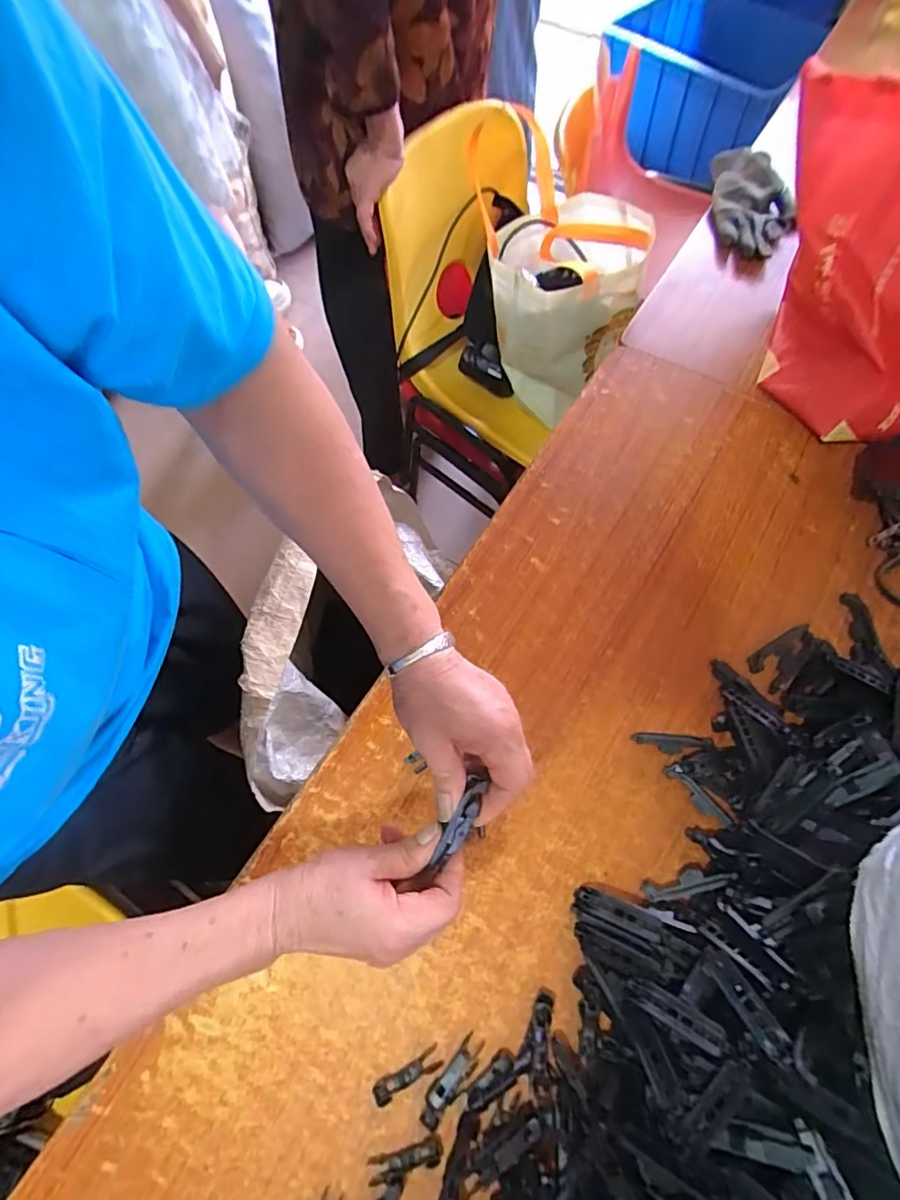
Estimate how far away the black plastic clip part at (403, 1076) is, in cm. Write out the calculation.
Edges: (372, 1093), (436, 1048)
True span ~ 6.1 cm
Span in pixels = sqrt((436 - 372)**2 + (1093 - 1048)**2) = 78 px
Focal length ~ 540 px
Depth = focal length * true span / span in pixels = 540 * 6.1 / 78 = 42.2 cm
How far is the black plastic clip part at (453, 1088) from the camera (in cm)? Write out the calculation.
Edges: (480, 1043), (421, 1123)
True span ~ 7.6 cm
Span in pixels = sqrt((480 - 421)**2 + (1123 - 1043)**2) = 99 px
Depth = focal length * true span / span in pixels = 540 * 7.6 / 99 = 41.5 cm
